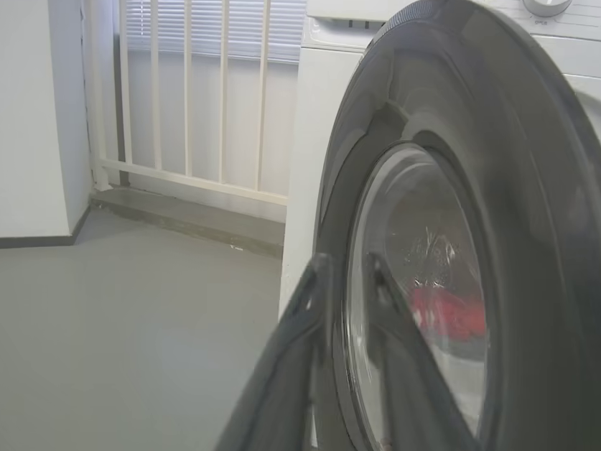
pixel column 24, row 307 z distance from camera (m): 1.128
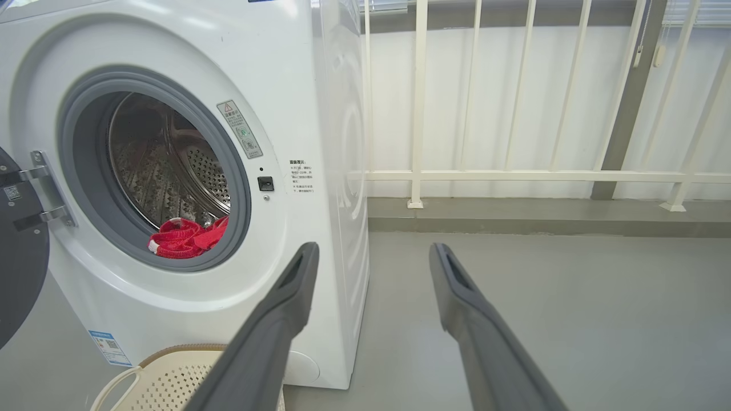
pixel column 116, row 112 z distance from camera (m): 0.477
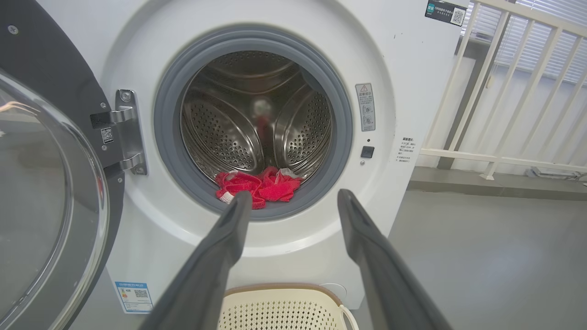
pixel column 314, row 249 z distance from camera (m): 0.475
